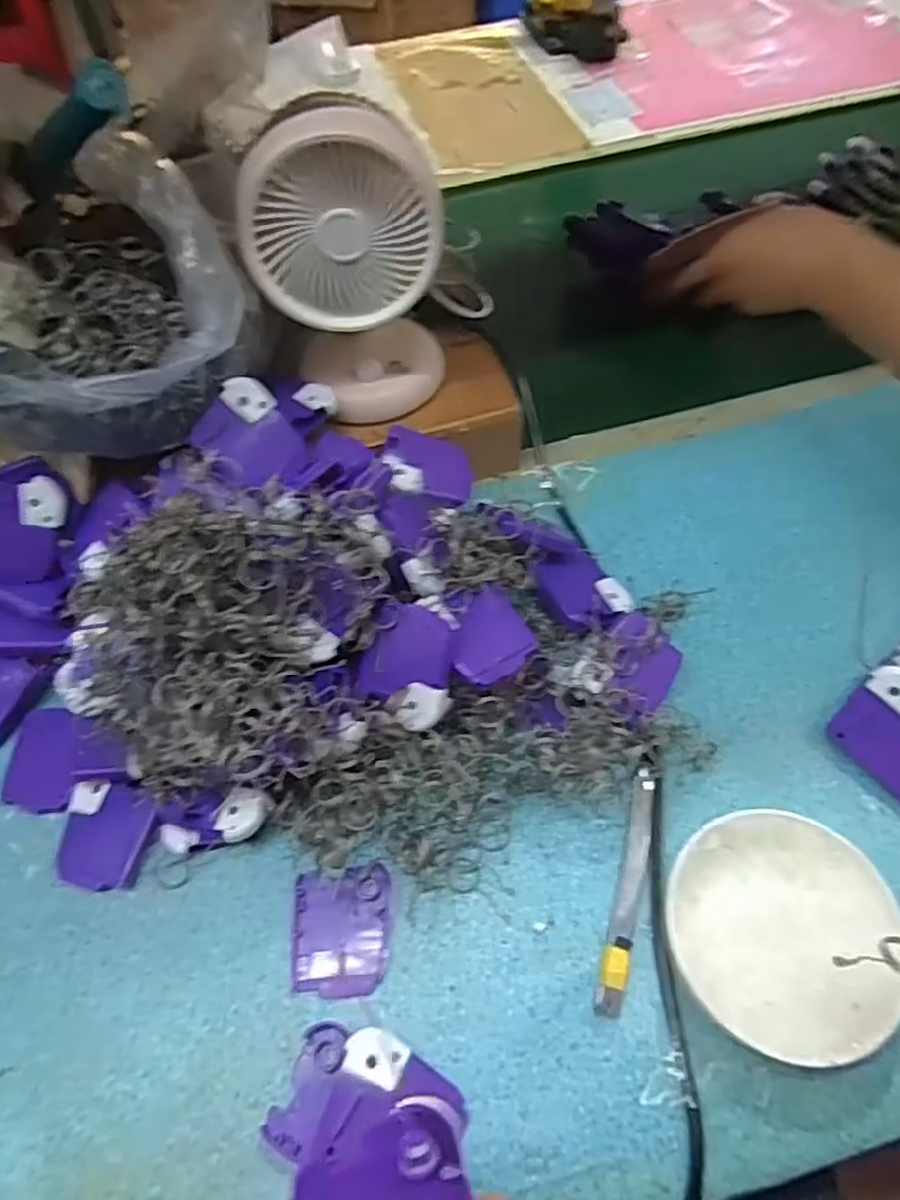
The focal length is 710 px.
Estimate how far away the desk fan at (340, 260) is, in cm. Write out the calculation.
Edge pixels: (342, 98), (346, 425)
True span parallel to the image plane ~ 19.4 cm
Span in pixels = sqrt((346 - 342)**2 + (425 - 98)**2) = 327 px
Depth = focal length * true span / span in pixels = 710 * 19.4 / 327 = 42.1 cm
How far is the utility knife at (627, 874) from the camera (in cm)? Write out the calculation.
Edge pixels: (650, 765), (606, 1017)
True span parallel to the image plane ~ 13.1 cm
Span in pixels = sqrt((650 - 606)**2 + (1017 - 765)**2) = 256 px
Depth = focal length * true span / span in pixels = 710 * 13.1 / 256 = 36.3 cm
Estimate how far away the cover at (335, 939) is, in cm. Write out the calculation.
Edge pixels: (347, 868), (346, 999)
True span parallel to the image plane ~ 6.7 cm
Span in pixels = sqrt((347 - 346)**2 + (999 - 868)**2) = 131 px
Depth = focal length * true span / span in pixels = 710 * 6.7 / 131 = 36.3 cm
